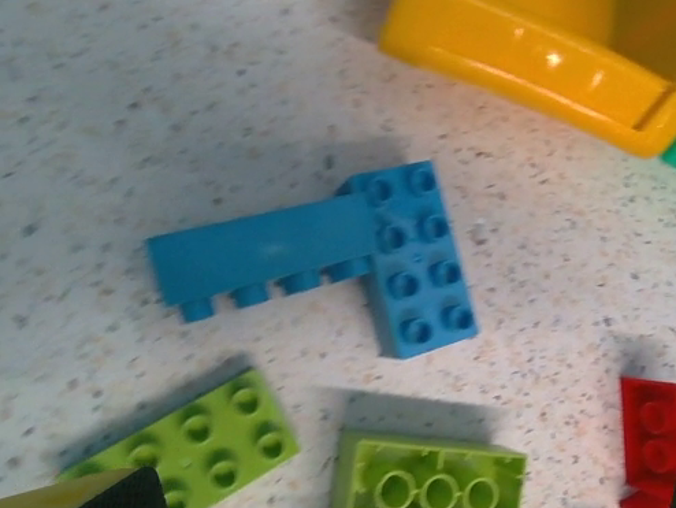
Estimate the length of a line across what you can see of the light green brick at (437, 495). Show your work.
True size ~ 6.6 cm
Edge pixels: (332, 484), (520, 504)
Apparent size = sqrt((520 - 332)**2 + (504 - 484)**2) = 189 px
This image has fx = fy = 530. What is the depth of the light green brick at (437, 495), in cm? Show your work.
Depth = focal length * true size / apparent size = 530 * 6.6 / 189 = 18.5 cm
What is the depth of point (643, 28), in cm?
21.7
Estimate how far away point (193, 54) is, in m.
0.175
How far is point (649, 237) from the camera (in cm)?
24.5
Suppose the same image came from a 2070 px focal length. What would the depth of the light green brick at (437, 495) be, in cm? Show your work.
Depth = focal length * true size / apparent size = 2070 * 6.6 / 189 = 72.3 cm
